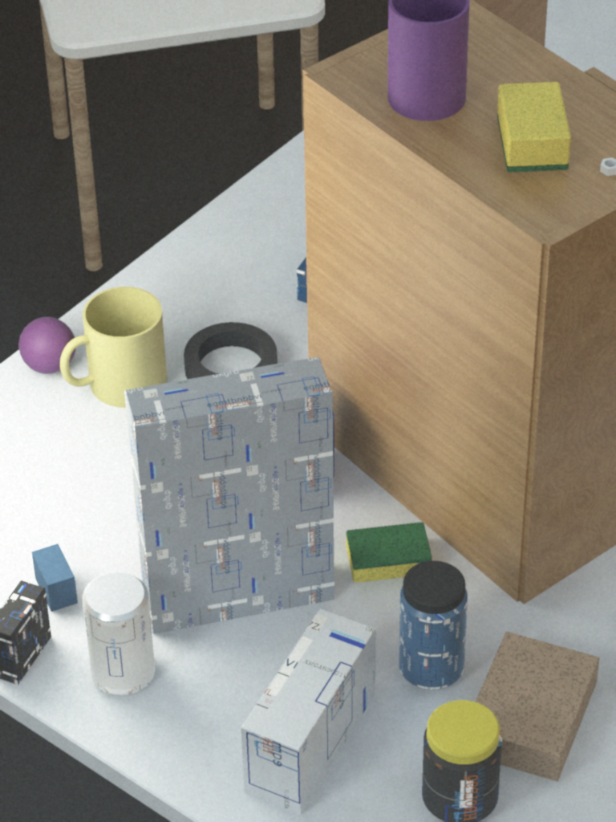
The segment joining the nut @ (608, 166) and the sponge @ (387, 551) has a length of 0.5 m.
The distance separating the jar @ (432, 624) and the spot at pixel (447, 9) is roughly 0.6 m.
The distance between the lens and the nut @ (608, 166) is 2.3 m.
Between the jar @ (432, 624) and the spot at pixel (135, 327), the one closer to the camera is the jar @ (432, 624).
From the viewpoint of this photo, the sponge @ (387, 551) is 2.5 m away.
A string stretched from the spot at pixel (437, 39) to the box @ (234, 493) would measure 0.5 m.
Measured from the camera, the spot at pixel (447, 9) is 2.3 m away.
